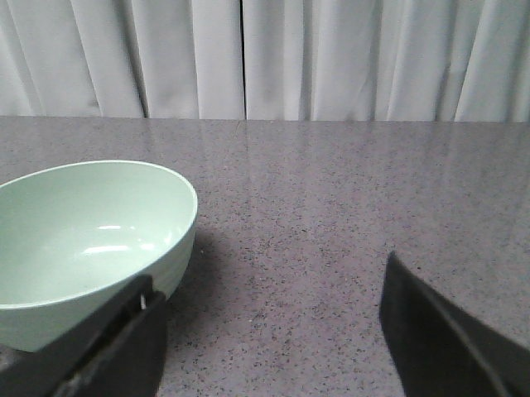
left or right of the jaws: the bowl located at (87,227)
1. right 2. left
2
In the direction the gripper is pointing, how far off is the bowl?
1. 18 cm 2. 28 cm 3. 64 cm 4. 42 cm
2
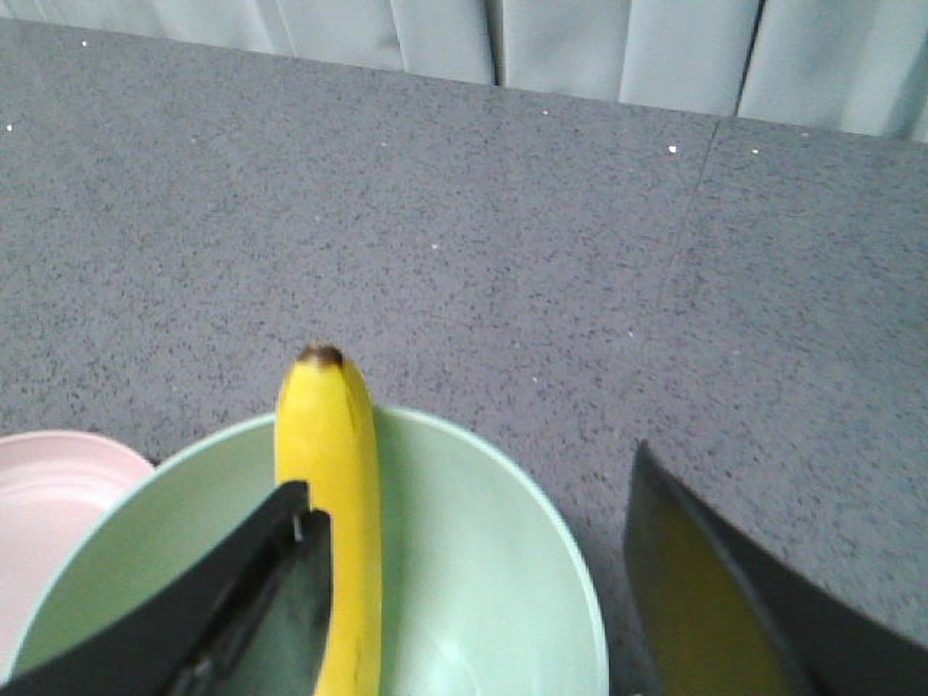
left or right of the jaws: the banana
1. left 2. right
1
In the direction the gripper is pointing, how far off is the banana?
1. 19 cm 2. 13 cm
2
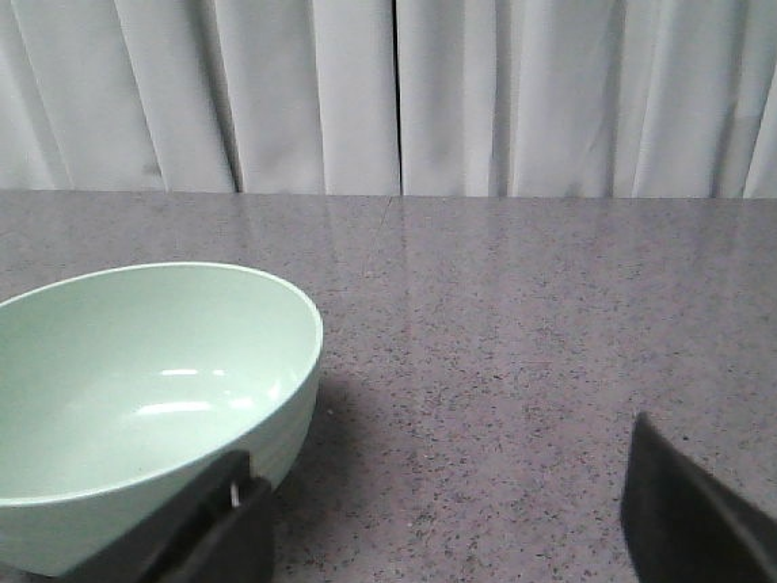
left or right of the jaws: the bowl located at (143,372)
1. right 2. left
2
In the direction the gripper is pointing, how far off is the bowl?
1. 17 cm 2. 10 cm 3. 28 cm 4. 47 cm
3
